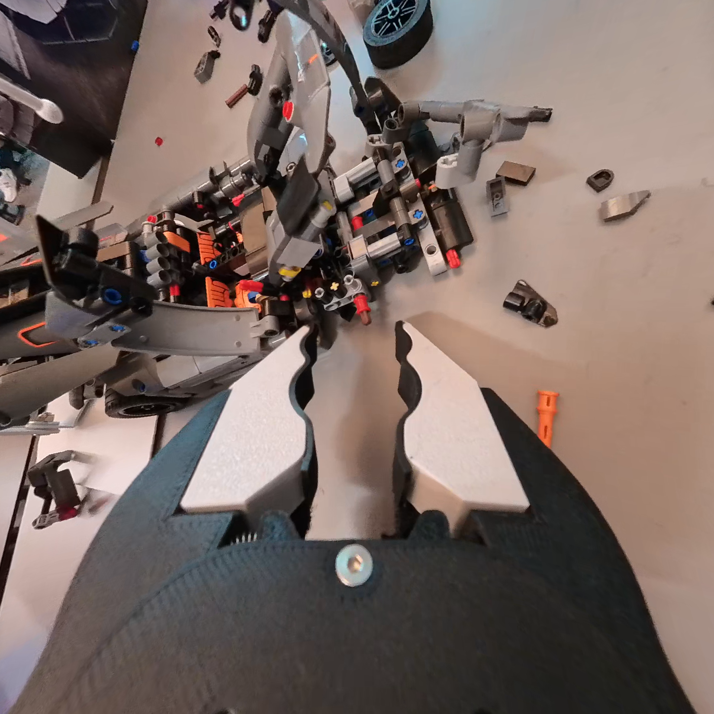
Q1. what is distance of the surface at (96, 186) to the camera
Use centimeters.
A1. 35.6 centimeters

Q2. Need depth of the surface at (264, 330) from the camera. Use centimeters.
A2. 14.1 centimeters

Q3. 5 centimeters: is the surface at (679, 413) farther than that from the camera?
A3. yep

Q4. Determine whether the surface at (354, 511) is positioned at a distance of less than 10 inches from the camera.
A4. yep

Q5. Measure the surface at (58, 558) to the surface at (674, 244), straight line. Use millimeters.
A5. 438 millimeters

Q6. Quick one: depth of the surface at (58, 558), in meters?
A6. 0.242 meters

